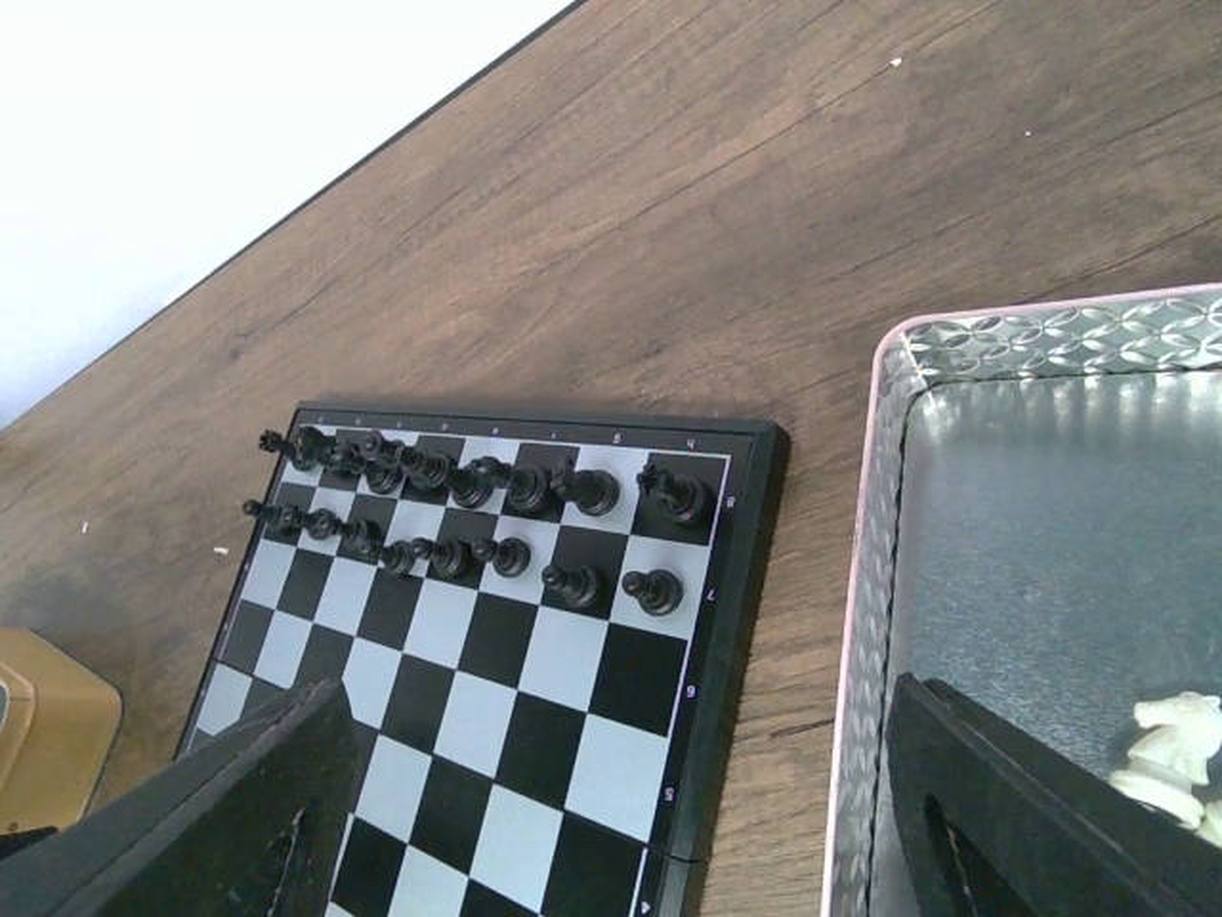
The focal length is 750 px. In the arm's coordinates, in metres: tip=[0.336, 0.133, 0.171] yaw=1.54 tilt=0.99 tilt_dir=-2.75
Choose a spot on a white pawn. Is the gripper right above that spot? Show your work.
White pawn: pixel (1169, 759)
Going straight down, the gripper lands at: (854, 760)
Offset right in the image ≈ 0.064 m
Offset up in the image ≈ 0.000 m
Image right, in the arm's axes = (cos(yaw), sin(yaw)) = (cos(1.54), sin(1.54)) = (0.031, 1.000)
Image up, in the arm's axes = (-sin(yaw), cos(yaw)) = (-1.000, 0.031)
Move = offset right × image right + offset up × image up = 0.064 × (0.031, 1.000) + 0.000 × (-1.000, 0.031) = (0.002, 0.064) m
New position = tip + move = (0.336, 0.133) + (0.002, 0.064) = (0.338, 0.197) m
Distance to move = √(0.002² + 0.064²) = 0.064 m
Lined up (within 0.02 m)? 0.064 ≥ 0.02, so no
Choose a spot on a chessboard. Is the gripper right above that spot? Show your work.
Chessboard: pixel (524, 591)
Going straight down, the gripper lands at: (854, 760)
Offset right in the image ≈ -0.125 m
Offset up in the image ≈ 0.063 m
Image right, in the arm's axes = (cos(yaw), sin(yaw)) = (cos(1.54), sin(1.54)) = (0.031, 1.000)
Image up, in the arm's axes = (-sin(yaw), cos(yaw)) = (-1.000, 0.031)
Move = offset right × image right + offset up × image up = -0.125 × (0.031, 1.000) + 0.063 × (-1.000, 0.031) = (-0.067, -0.123) m
New position = tip + move = (0.336, 0.133) + (-0.067, -0.123) = (0.269, 0.010) m
Distance to move = √((-0.067)² + (-0.123)²) = 0.140 m
Lined up (within 0.02 m)? 0.140 ≥ 0.02, so no
